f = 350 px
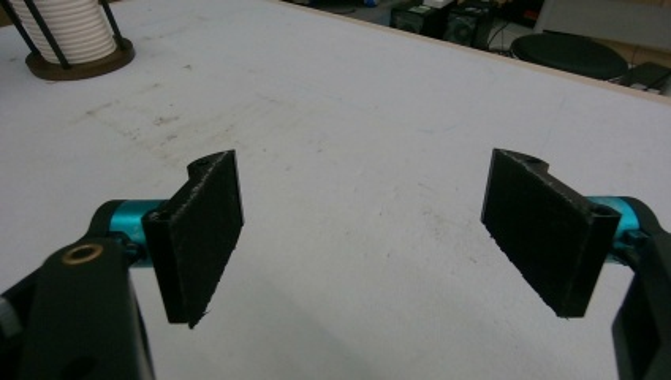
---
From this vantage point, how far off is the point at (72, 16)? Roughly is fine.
It's roughly 35 cm from the lens.
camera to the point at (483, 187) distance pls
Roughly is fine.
I'd say 25 cm.
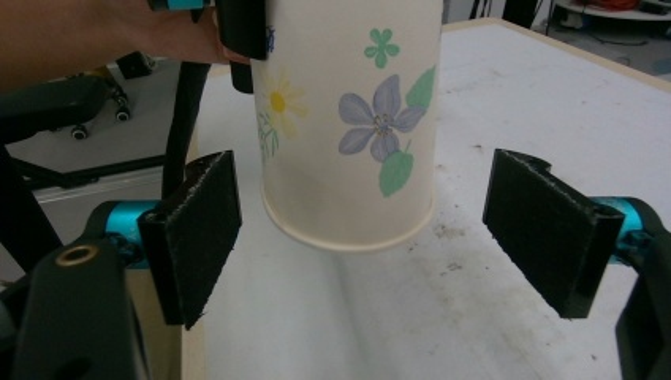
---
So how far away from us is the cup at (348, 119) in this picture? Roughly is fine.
I'd say 10 cm.
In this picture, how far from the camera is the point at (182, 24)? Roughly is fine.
20 cm from the camera.
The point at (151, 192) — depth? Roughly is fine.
Close to 141 cm.
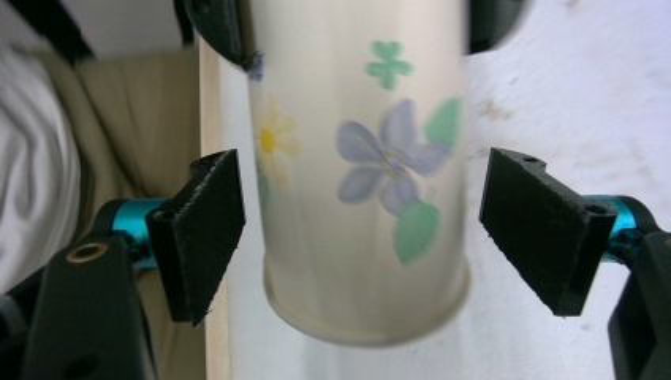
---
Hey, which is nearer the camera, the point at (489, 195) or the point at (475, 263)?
Pretty sure it's the point at (489, 195).
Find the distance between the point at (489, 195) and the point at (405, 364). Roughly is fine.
The distance is about 12 cm.
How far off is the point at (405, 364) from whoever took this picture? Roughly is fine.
The depth is 18 cm.
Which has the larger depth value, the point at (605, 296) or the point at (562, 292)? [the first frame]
The point at (605, 296) is further.
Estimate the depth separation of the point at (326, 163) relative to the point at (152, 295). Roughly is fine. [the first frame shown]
Looks like 8 cm.
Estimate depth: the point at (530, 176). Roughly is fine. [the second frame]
About 9 cm.
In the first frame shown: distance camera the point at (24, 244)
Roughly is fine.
I'd say 21 cm.
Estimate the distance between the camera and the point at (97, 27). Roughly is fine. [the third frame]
Around 108 cm.
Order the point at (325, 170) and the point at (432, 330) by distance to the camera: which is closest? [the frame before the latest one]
The point at (325, 170) is the nearer one.
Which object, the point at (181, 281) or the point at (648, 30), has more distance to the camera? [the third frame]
It would be the point at (648, 30).
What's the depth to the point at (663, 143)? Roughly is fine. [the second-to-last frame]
Close to 31 cm.
